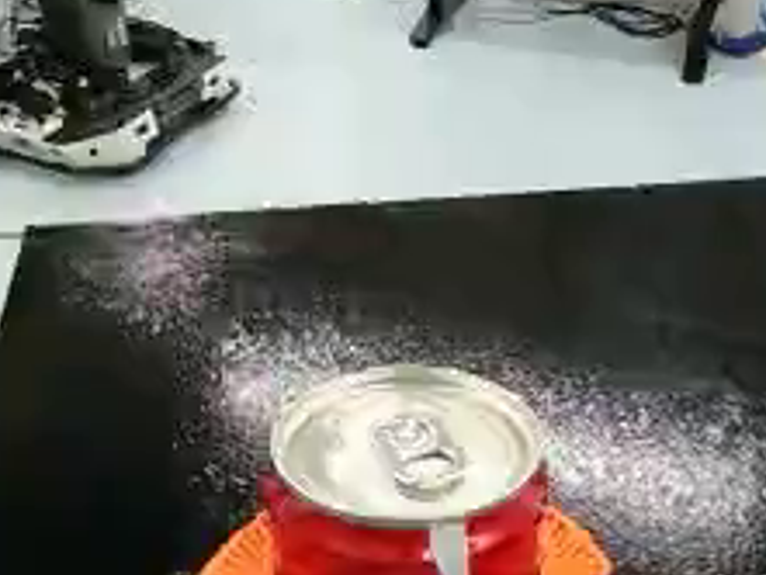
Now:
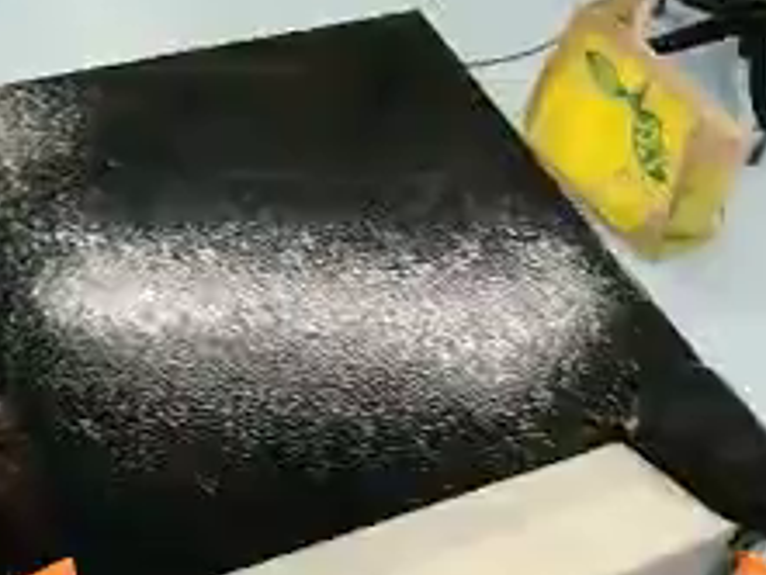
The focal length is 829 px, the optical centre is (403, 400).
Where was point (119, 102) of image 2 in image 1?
[519, 230]
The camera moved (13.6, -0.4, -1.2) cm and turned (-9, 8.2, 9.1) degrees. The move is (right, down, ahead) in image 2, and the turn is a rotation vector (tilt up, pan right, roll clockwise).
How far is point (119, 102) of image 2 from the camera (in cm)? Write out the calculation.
Match in image 1: (519, 230)
Lens distortion: small
Corrected for the turn = (519, 230) rotated by (9, -8.2, -9.1) degrees = (362, 83)
Parallax in x = 362 − 119 = 243 px
Pixels from centre = 362 − 403 = -41 px
Depth = (focal length × move right − pixels from centre × move ahead) / parallax = (829 × 13.6 − (-41) × (-1.2)) / 243 = (11274.4 − 49.2) / 243 = 11225.2 / 243 = 46.2 cm
